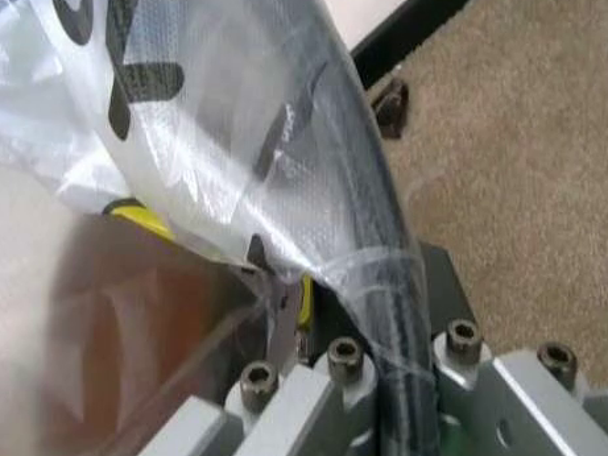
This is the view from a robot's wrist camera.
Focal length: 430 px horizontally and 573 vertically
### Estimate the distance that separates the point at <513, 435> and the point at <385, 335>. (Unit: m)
0.03

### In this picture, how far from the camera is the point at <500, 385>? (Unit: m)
0.07

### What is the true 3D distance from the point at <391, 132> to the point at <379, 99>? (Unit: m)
0.04

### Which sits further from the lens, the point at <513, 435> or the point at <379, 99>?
point at <379, 99>

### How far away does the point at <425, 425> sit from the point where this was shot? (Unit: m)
0.08

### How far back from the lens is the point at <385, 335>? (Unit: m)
0.09

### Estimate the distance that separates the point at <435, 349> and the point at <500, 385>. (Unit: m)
0.02

